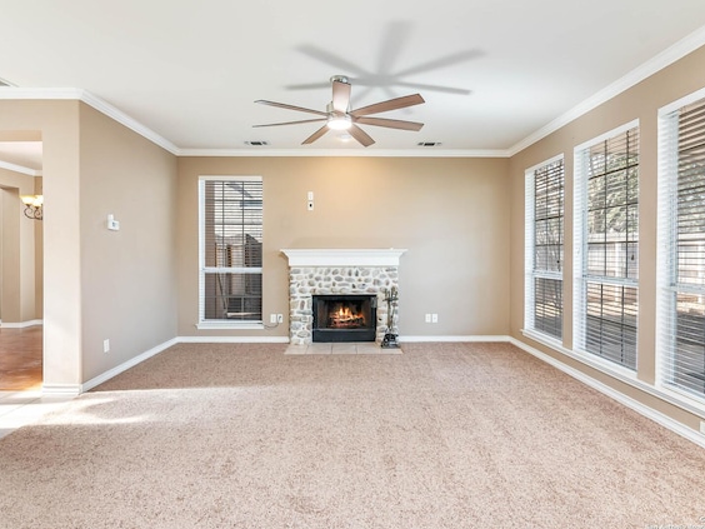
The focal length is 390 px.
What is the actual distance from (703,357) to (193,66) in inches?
172

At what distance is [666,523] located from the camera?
1898 mm

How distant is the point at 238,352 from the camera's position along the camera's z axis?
205 inches

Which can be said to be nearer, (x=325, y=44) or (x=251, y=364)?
(x=325, y=44)

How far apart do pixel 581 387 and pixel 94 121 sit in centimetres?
540

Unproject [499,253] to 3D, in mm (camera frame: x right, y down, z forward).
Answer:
(2173, -166, 5805)

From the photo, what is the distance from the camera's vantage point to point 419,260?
5769 millimetres

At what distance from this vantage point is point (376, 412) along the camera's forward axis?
325 centimetres

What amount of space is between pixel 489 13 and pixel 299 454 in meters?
3.05

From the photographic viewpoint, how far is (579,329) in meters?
4.15

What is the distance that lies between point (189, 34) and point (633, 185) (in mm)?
3754

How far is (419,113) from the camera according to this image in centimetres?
421

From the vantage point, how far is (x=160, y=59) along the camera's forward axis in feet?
9.97

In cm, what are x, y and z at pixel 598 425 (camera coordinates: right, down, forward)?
(186, 122, 297)

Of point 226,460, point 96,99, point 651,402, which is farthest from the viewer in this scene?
point 96,99

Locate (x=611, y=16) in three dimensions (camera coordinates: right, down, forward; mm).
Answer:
(1647, -1571, 2492)

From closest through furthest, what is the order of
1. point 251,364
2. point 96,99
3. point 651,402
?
1. point 651,402
2. point 96,99
3. point 251,364

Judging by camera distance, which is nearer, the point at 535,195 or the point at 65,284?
the point at 65,284

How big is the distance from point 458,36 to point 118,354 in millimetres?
4447

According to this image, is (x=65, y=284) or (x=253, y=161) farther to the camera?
(x=253, y=161)

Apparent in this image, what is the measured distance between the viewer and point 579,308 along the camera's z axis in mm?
4144

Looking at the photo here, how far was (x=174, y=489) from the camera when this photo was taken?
2174 mm

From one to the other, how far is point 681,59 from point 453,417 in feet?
10.3
